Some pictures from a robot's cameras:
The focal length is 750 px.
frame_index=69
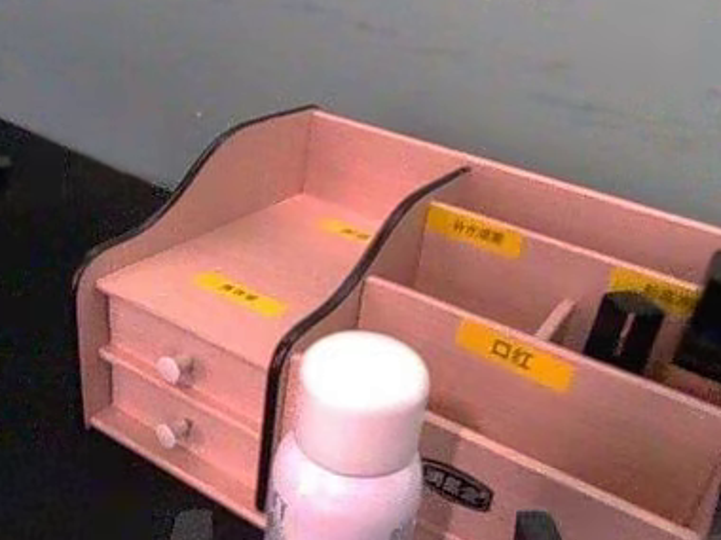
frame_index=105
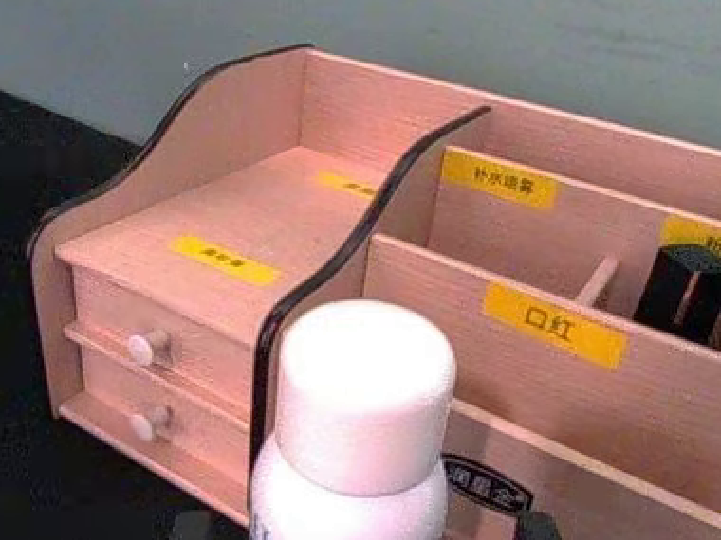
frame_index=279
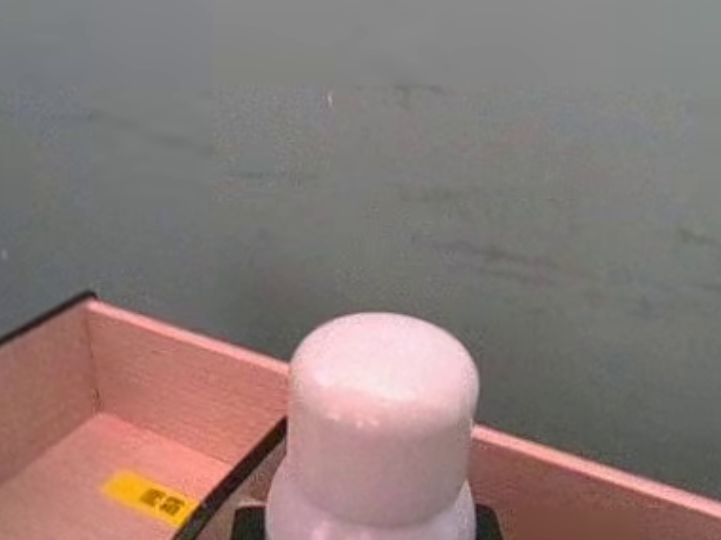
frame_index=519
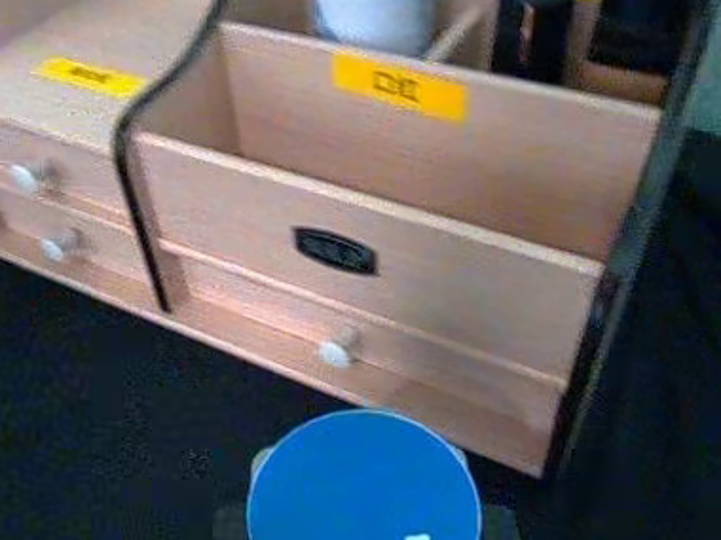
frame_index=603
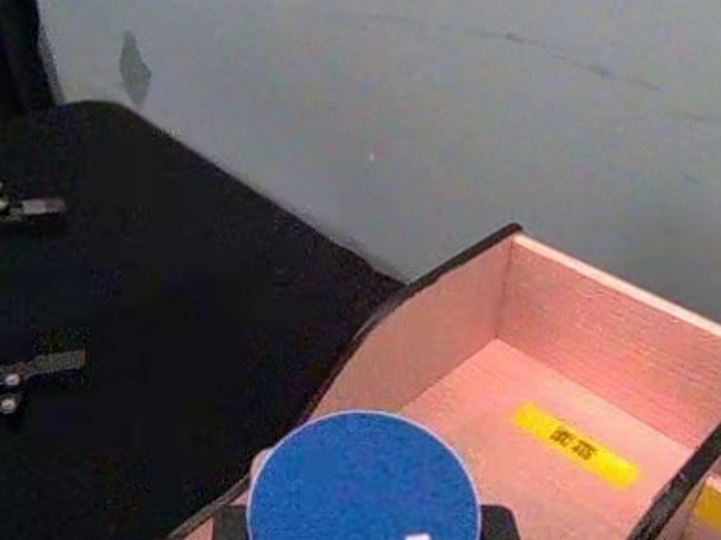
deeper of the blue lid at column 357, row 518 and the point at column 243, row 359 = point at column 243, row 359
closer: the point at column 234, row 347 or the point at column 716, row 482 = point at column 716, row 482
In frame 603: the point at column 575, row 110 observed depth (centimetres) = 36.1
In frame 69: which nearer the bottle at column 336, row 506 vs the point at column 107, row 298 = bottle at column 336, row 506
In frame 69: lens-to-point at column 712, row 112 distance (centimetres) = 41.4
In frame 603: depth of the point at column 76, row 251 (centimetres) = 54.3
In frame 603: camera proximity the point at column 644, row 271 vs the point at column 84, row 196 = point at column 644, row 271
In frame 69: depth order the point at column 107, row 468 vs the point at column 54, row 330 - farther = point at column 54, row 330
